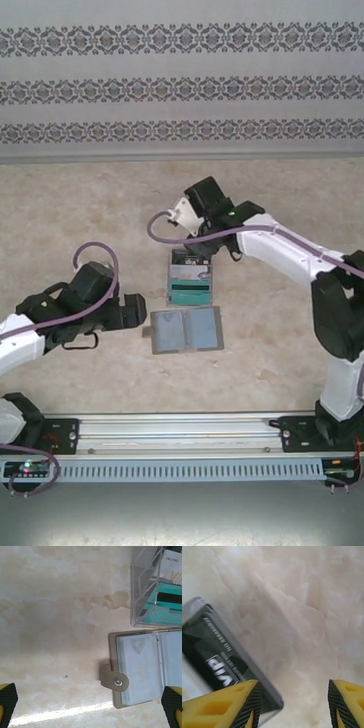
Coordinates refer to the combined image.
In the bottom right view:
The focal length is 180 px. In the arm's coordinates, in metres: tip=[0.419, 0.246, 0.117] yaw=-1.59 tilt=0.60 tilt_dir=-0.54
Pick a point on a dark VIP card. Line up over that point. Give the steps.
Dark VIP card: pixel (213, 651)
Spot straight below the gripper: (263, 659)
Offset right in the picture: about -0.044 m
Offset up in the picture: about 0.016 m
Picture right, in the arm's axes = (cos(yaw), sin(yaw)) = (cos(-1.59), sin(-1.59)) = (-0.019, -1.000)
Picture up, in the arm's axes = (-sin(yaw), cos(yaw)) = (1.000, -0.019)
Move = offset right * picture right + offset up * picture up = -0.044 * (-0.019, -1.000) + 0.016 * (1.000, -0.019) = (0.017, 0.044) m
Target = tip + move = (0.419, 0.246) + (0.017, 0.044) = (0.436, 0.290) m
Distance to move = sqrt(0.017^2 + 0.044^2) = 0.047 m
Lined up before moving (within 0.02 m)? 0.047 >= 0.02, so no
